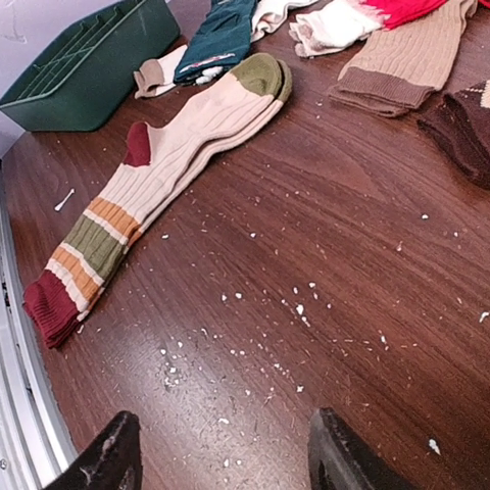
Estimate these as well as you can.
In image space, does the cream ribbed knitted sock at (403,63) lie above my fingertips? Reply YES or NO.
YES
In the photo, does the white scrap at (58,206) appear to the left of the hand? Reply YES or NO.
YES
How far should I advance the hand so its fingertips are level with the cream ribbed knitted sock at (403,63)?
19.8 cm
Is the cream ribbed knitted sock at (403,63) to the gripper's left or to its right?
Right
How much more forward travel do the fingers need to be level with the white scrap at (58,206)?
28.9 cm
